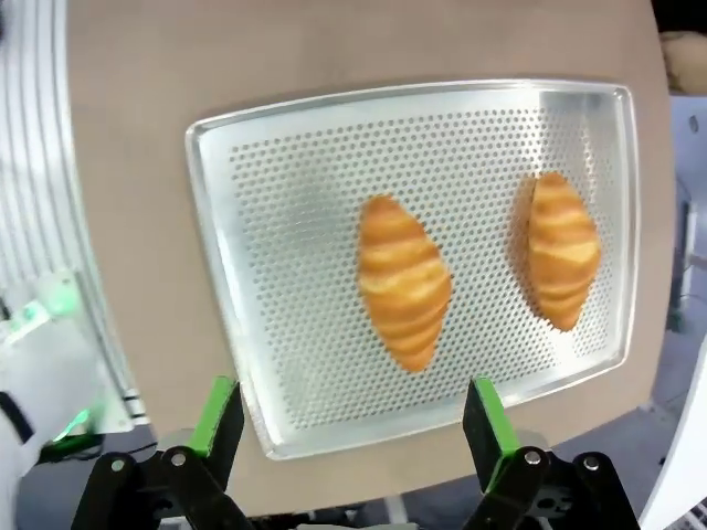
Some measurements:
camera range to the spot at pixel (33, 381) = 32.6 centimetres
the spot at pixel (262, 122) camera range = 28.3 centimetres
deeper object, the spot at pixel (252, 403) vs the spot at pixel (97, 421) = The spot at pixel (97, 421)
range to the spot at pixel (454, 205) = 31.8 centimetres
range to the spot at pixel (160, 340) = 32.0 centimetres
the spot at pixel (407, 179) z-depth = 30.8 centimetres
the spot at pixel (454, 205) ↔ the spot at pixel (160, 340) distance = 27.7 centimetres
